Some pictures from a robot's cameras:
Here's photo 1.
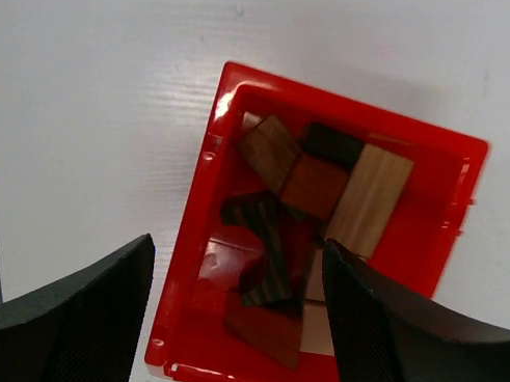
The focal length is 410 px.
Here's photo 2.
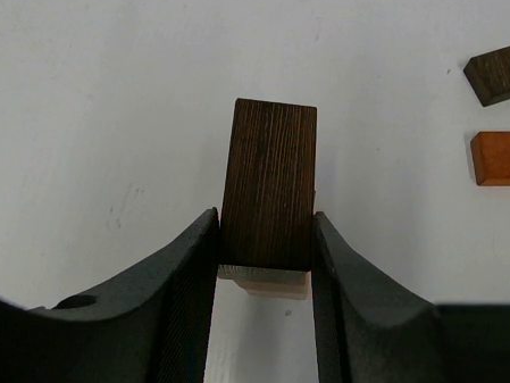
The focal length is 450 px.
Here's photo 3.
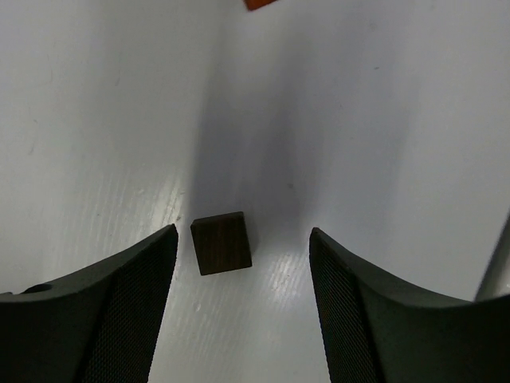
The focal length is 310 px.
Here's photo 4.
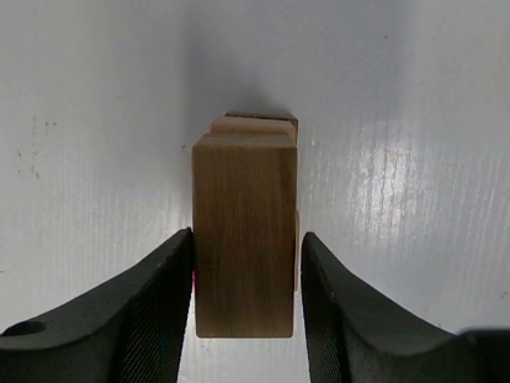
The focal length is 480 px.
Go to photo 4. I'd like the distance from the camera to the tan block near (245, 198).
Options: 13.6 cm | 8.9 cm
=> 13.6 cm
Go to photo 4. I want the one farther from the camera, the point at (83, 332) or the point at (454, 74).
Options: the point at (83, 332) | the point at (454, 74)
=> the point at (454, 74)
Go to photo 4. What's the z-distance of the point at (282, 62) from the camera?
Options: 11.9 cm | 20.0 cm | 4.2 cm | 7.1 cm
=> 20.0 cm
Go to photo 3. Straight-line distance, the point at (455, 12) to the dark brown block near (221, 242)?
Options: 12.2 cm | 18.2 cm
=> 18.2 cm
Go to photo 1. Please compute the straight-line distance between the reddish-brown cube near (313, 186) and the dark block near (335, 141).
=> 2.7 cm
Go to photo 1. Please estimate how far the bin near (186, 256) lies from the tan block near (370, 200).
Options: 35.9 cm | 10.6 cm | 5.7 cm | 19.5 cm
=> 10.6 cm
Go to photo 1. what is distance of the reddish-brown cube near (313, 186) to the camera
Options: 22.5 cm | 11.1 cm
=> 22.5 cm
